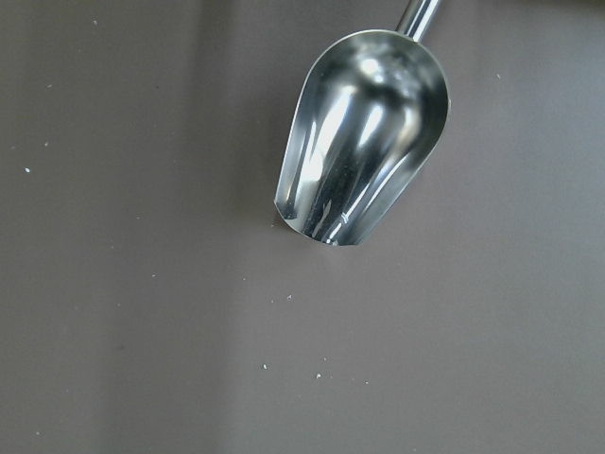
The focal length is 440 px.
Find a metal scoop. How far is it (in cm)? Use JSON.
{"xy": [364, 133], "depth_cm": 30.4}
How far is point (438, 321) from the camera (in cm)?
33.1
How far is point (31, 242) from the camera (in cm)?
32.0
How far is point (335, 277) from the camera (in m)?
0.328
